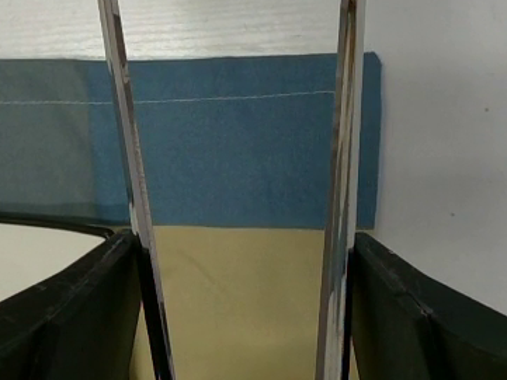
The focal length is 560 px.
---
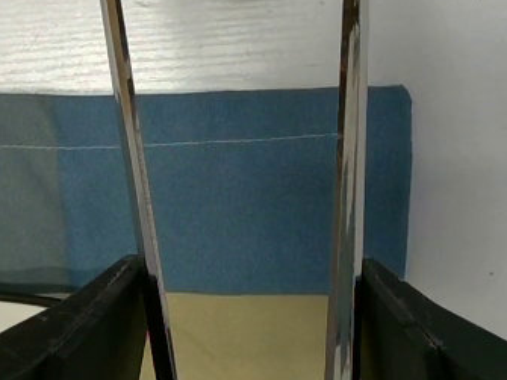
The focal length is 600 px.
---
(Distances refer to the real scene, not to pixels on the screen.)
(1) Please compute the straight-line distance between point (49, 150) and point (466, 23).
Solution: approx. 16.9 centimetres
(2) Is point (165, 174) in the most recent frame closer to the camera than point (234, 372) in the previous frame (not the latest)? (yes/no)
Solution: yes
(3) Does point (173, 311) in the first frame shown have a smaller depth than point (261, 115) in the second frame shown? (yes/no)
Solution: no
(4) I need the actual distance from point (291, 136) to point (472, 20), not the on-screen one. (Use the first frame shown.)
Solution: approx. 9.7 centimetres
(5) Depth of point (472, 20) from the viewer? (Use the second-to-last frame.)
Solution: approx. 24.6 centimetres
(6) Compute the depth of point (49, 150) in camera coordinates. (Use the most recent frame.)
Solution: approx. 23.5 centimetres
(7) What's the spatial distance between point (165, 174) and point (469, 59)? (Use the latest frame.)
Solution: approx. 12.5 centimetres
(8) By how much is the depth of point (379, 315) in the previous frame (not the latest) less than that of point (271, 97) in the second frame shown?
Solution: 12.6 centimetres
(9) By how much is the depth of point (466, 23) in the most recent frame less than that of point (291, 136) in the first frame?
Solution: 3.5 centimetres
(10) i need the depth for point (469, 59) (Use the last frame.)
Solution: approx. 22.7 centimetres
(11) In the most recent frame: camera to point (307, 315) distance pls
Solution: approx. 24.3 centimetres
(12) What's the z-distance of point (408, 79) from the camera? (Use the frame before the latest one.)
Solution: approx. 25.3 centimetres
